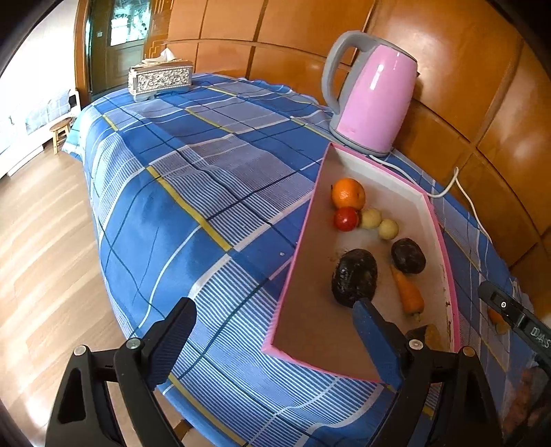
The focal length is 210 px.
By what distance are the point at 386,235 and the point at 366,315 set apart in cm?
15.1

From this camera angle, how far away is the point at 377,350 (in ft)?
0.249

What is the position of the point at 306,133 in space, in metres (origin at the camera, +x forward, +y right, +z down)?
(0.365, 0.061, -0.203)

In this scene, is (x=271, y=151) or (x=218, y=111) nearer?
(x=271, y=151)

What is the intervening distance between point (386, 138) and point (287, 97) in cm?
32.8

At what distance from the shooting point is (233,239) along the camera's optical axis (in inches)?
7.21

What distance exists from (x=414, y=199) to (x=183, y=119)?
1.431ft

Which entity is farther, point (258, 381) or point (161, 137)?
point (161, 137)

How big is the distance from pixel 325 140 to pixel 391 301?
1.027 ft

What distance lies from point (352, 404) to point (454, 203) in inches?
20.71

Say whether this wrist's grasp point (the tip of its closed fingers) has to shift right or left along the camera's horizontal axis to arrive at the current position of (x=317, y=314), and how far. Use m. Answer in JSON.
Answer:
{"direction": "right", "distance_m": 0.034}

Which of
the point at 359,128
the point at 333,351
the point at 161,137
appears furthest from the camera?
the point at 359,128

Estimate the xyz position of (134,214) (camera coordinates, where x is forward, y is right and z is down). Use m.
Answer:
(0.197, -0.155, -0.029)

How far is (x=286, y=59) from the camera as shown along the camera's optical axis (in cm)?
50.3

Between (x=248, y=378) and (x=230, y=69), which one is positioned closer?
(x=248, y=378)

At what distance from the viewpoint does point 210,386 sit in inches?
6.38

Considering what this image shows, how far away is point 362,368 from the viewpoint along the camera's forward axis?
5.20 inches

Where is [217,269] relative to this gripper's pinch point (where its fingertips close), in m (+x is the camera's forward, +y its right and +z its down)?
(0.036, -0.046, -0.011)

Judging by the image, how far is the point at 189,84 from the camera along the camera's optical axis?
429 millimetres

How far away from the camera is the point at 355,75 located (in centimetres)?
27.9

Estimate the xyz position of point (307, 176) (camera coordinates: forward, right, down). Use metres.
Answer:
(0.272, 0.044, -0.085)

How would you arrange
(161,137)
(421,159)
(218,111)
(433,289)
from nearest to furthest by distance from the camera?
1. (433,289)
2. (161,137)
3. (218,111)
4. (421,159)

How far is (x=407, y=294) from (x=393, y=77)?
0.360 m

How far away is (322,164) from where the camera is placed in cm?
23.9

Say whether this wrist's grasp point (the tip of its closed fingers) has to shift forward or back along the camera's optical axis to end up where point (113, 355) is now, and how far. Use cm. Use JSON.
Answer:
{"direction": "back", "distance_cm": 7.5}

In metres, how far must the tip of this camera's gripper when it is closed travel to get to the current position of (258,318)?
0.033

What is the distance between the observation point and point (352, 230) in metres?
0.220
